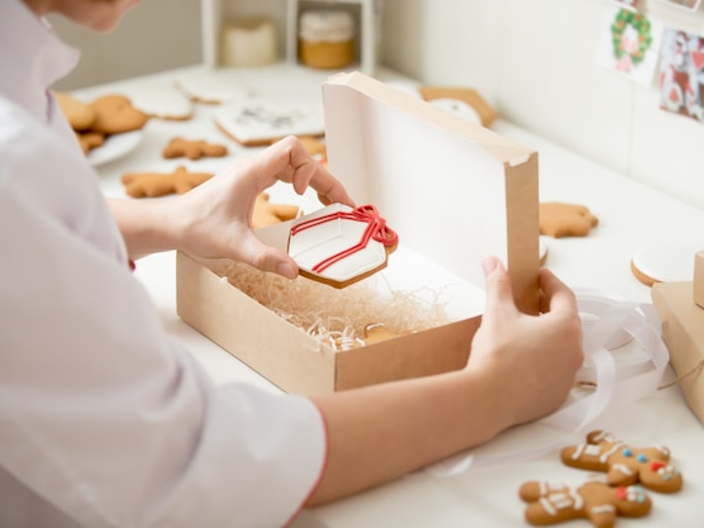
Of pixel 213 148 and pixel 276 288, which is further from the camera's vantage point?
pixel 213 148

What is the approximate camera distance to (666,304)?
1.12 metres

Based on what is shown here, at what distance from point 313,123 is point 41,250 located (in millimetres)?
1005

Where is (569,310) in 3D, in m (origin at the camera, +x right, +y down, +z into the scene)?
(0.20, 0.04, 1.01)

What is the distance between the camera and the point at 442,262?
126 cm

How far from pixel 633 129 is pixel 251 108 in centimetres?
60

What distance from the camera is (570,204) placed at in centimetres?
144

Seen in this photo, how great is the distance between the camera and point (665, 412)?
104 cm

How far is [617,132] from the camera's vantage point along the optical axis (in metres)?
1.55

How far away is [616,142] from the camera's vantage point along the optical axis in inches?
61.4

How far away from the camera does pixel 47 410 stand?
2.51ft

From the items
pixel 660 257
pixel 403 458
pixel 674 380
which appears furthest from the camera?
pixel 660 257

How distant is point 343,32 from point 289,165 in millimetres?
750

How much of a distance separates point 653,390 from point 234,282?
1.46ft

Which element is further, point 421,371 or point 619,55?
point 619,55

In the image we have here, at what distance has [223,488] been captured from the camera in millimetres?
821

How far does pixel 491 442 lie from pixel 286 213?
0.50 m

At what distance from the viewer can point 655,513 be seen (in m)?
0.90

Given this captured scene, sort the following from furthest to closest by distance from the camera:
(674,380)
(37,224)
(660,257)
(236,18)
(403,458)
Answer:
(236,18)
(660,257)
(674,380)
(403,458)
(37,224)

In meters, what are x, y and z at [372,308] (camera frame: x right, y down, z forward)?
(0.02, 0.05, 1.18)

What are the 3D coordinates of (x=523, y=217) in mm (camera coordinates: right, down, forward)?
(160, -44, 1038)

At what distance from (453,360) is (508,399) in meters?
0.09
